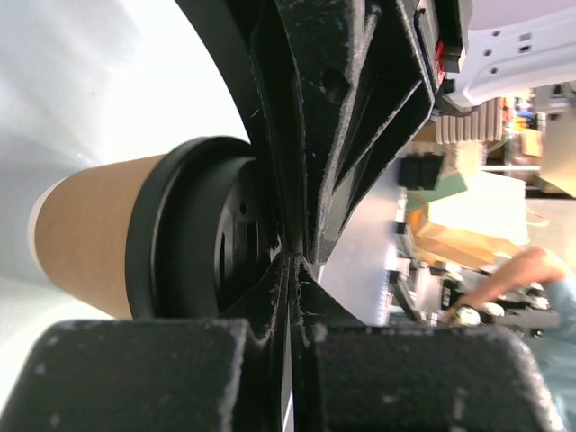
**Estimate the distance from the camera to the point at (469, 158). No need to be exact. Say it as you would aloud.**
Eight hundred seventy-four millimetres

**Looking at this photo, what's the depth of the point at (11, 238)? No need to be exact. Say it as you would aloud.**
One hundred fifty millimetres

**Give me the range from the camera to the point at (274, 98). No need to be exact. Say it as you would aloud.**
One hundred ten millimetres

